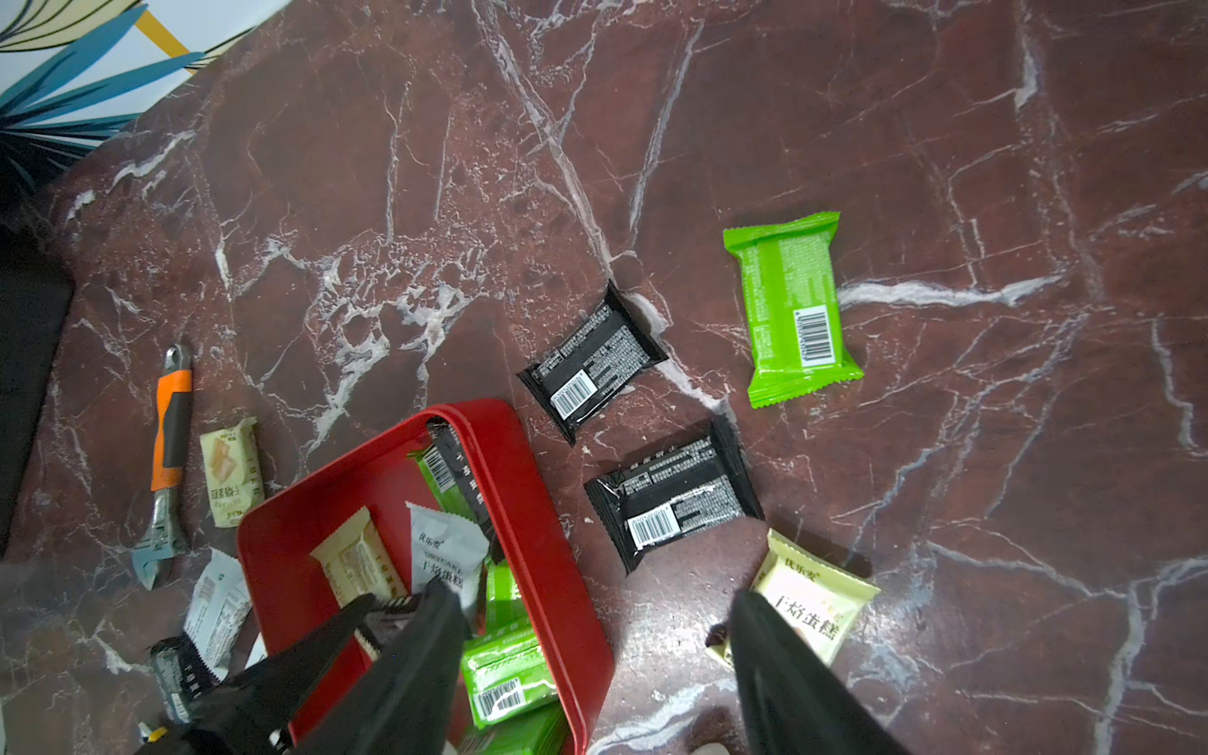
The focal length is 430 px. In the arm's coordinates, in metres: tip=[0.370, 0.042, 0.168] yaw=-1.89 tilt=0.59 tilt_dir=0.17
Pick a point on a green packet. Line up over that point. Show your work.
Green packet: pixel (803, 360)
Where the gripper would land: (673, 485)
Offset right in the image ≈ 0.063 m
Offset up in the image ≈ 0.063 m
Image right, in the arm's axes = (cos(yaw), sin(yaw)) = (cos(-1.89), sin(-1.89)) = (-0.314, -0.949)
Image up, in the arm's axes = (-sin(yaw), cos(yaw)) = (0.949, -0.314)
Move = offset right × image right + offset up × image up = 0.063 × (-0.314, -0.949) + 0.063 × (0.949, -0.314) = (0.040, -0.080) m
Goal = tip + move = (0.370, 0.042) + (0.040, -0.080) = (0.410, -0.038) m
Distance to move = √(0.040² + (-0.080)²) = 0.089 m
Lined up already (within 0.02 m)? 0.089 ≥ 0.02, so no
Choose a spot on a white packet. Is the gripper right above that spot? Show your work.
White packet: pixel (450, 546)
Where the gripper would land: (673, 485)
Offset right in the image ≈ -0.128 m
Offset up in the image ≈ -0.039 m
Image right, in the arm's axes = (cos(yaw), sin(yaw)) = (cos(-1.89), sin(-1.89)) = (-0.314, -0.949)
Image up, in the arm's axes = (-sin(yaw), cos(yaw)) = (0.949, -0.314)
Move = offset right × image right + offset up × image up = -0.128 × (-0.314, -0.949) + (-0.039) × (0.949, -0.314) = (0.003, 0.134) m
Goal = tip + move = (0.370, 0.042) + (0.003, 0.134) = (0.373, 0.176) m
Distance to move = √(0.003² + 0.134²) = 0.134 m
Lined up (within 0.02 m)? 0.134 ≥ 0.02, so no
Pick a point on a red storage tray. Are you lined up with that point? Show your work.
Red storage tray: pixel (371, 478)
Where the gripper would land: (673, 485)
Offset right in the image ≈ -0.218 m
Offset up in the image ≈ -0.013 m
Image right, in the arm's axes = (cos(yaw), sin(yaw)) = (cos(-1.89), sin(-1.89)) = (-0.314, -0.949)
Image up, in the arm's axes = (-sin(yaw), cos(yaw)) = (0.949, -0.314)
Move = offset right × image right + offset up × image up = -0.218 × (-0.314, -0.949) + (-0.013) × (0.949, -0.314) = (0.056, 0.211) m
Goal = tip + move = (0.370, 0.042) + (0.056, 0.211) = (0.426, 0.253) m
Distance to move = √(0.056² + 0.211²) = 0.218 m
Lined up (within 0.02 m)? 0.218 ≥ 0.02, so no
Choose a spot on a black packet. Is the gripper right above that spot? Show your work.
Black packet: pixel (598, 360)
Where the gripper would land: (673, 485)
Offset right in the image ≈ -0.043 m
Offset up in the image ≈ 0.064 m
Image right, in the arm's axes = (cos(yaw), sin(yaw)) = (cos(-1.89), sin(-1.89)) = (-0.314, -0.949)
Image up, in the arm's axes = (-sin(yaw), cos(yaw)) = (0.949, -0.314)
Move = offset right × image right + offset up × image up = -0.043 × (-0.314, -0.949) + 0.064 × (0.949, -0.314) = (0.074, 0.021) m
Goal = tip + move = (0.370, 0.042) + (0.074, 0.021) = (0.444, 0.063) m
Distance to move = √(0.074² + 0.021²) = 0.077 m
Lined up (within 0.02 m)? 0.077 ≥ 0.02, so no
